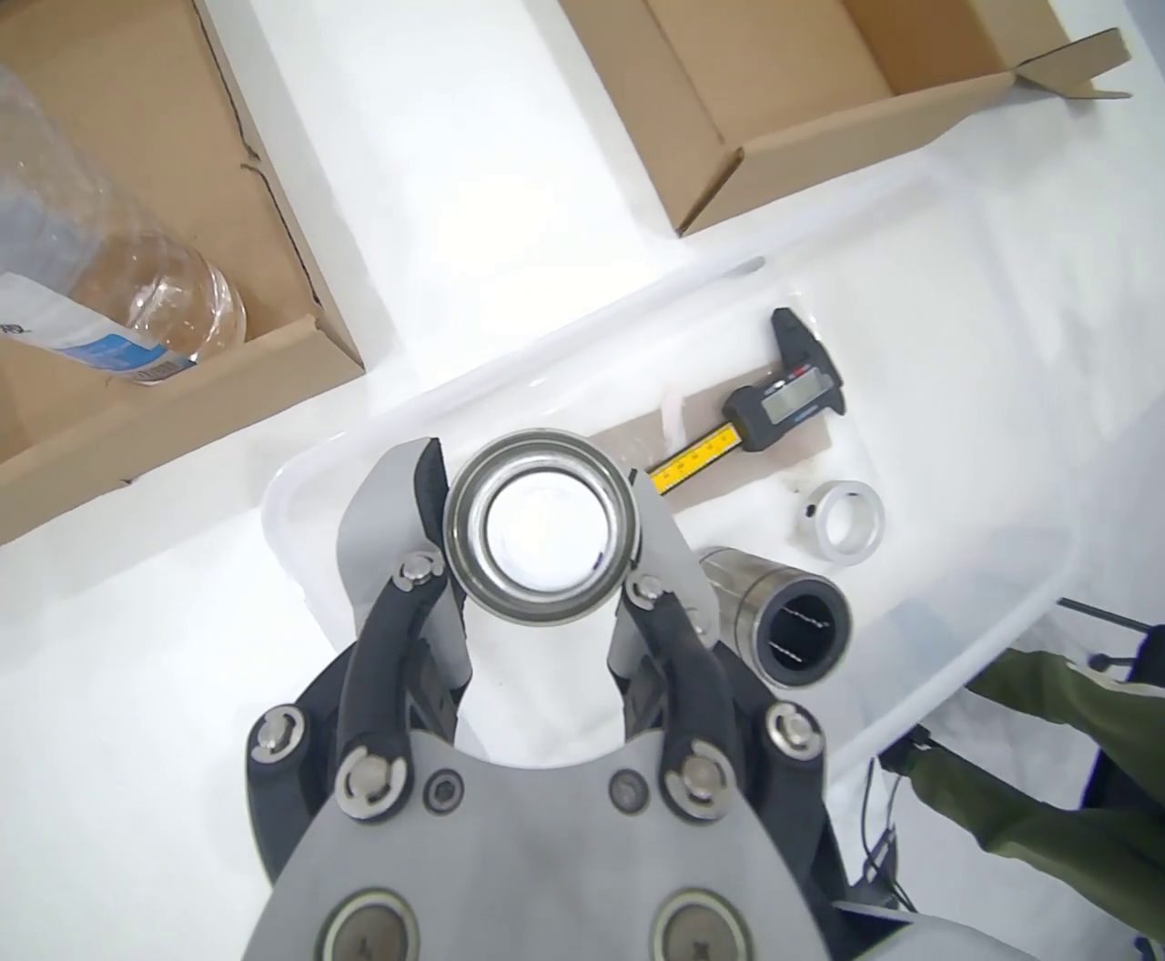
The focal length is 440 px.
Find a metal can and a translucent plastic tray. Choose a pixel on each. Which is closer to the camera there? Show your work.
Metal can: pixel (540, 511), depth ≈ 10.3 cm
Translucent plastic tray: pixel (896, 275), depth ≈ 27.2 cm
Comparison: 10.3 < 27.2
Answer: metal can
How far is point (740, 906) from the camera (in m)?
0.048
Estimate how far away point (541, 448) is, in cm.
10.5
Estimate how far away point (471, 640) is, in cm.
23.2
